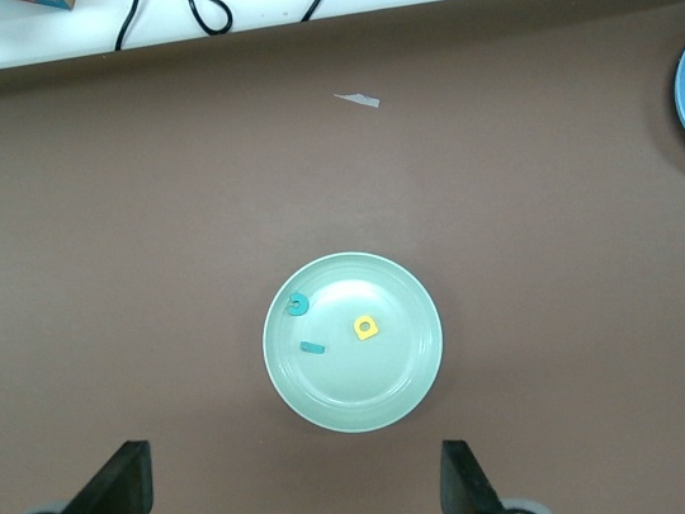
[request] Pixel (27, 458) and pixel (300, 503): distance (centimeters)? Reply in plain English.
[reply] Going straight from pixel (27, 458) to pixel (300, 503) covers 32.7 cm.
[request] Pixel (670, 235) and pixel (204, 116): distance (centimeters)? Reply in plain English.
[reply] Going straight from pixel (670, 235) to pixel (204, 116) covers 56.3 cm.
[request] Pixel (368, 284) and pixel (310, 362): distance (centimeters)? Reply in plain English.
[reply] Going straight from pixel (368, 284) to pixel (310, 362) covers 11.1 cm.
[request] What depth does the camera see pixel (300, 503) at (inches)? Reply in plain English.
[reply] The depth of pixel (300, 503) is 21.8 in.
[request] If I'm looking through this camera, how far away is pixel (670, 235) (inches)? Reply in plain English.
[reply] In camera coordinates, pixel (670, 235) has a depth of 22.5 in.
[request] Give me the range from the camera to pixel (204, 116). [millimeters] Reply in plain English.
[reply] The camera sees pixel (204, 116) at a depth of 591 mm.
